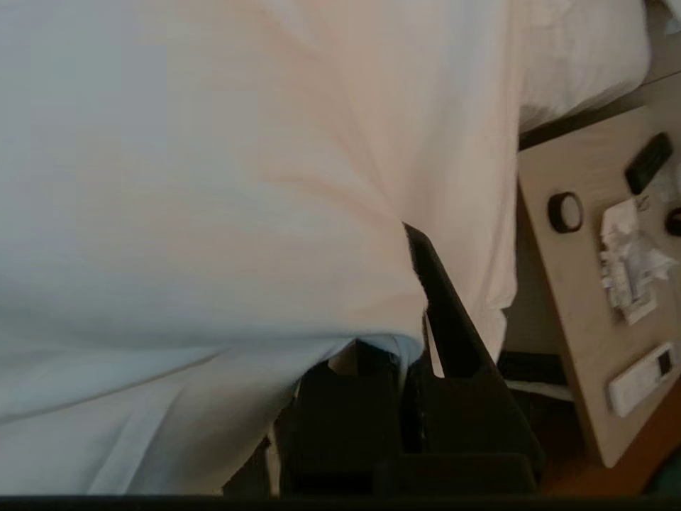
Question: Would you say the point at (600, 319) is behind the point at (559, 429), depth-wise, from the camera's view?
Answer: no

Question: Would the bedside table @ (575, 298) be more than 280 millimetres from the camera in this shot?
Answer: yes

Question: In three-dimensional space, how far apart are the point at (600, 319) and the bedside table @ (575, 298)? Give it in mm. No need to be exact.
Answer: ~71 millimetres

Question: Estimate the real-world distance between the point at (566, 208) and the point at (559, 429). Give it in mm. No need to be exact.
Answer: ~437 millimetres

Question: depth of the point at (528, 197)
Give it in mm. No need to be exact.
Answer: ~587 millimetres

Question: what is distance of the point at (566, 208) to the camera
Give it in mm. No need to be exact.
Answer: ~605 millimetres

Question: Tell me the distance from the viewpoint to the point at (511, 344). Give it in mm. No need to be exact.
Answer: ~849 millimetres

